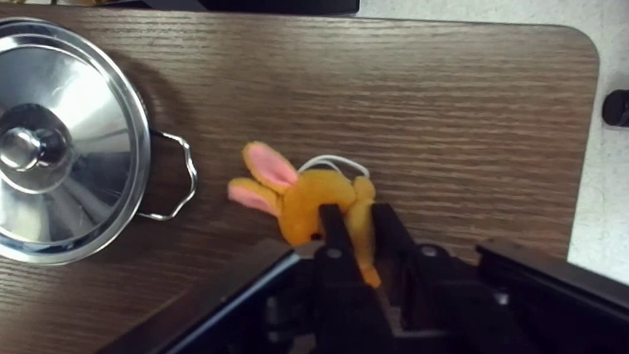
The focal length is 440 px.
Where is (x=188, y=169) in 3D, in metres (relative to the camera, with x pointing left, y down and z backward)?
(0.060, -0.004, -0.205)

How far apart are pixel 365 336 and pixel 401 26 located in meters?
0.14

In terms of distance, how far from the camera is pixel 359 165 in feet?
0.66

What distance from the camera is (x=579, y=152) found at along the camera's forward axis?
19.3 centimetres

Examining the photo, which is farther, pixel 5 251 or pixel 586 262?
pixel 586 262

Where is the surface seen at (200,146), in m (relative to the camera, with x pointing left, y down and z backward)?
(0.054, -0.014, -0.206)

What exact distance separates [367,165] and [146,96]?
10.8cm

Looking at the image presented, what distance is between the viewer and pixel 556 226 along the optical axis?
0.20 metres

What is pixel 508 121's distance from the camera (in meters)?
0.19

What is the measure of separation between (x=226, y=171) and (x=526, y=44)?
0.14 m

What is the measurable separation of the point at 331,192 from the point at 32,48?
13.6cm

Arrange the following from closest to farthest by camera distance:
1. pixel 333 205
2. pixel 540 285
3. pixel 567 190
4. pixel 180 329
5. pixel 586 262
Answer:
pixel 180 329
pixel 540 285
pixel 333 205
pixel 567 190
pixel 586 262

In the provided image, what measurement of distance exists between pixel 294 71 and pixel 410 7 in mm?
738

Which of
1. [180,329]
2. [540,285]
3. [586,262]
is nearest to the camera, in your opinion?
[180,329]

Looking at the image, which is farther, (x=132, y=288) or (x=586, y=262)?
(x=586, y=262)

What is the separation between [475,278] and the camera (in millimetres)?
119

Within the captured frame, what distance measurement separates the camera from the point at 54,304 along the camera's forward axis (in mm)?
217

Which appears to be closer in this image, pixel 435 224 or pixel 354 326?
pixel 354 326

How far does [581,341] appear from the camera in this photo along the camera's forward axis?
0.10 meters

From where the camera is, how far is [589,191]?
85.7 cm

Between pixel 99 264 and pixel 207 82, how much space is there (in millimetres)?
106

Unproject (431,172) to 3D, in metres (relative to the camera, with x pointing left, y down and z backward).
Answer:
(-0.051, -0.002, -0.199)

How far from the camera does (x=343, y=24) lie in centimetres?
19.5
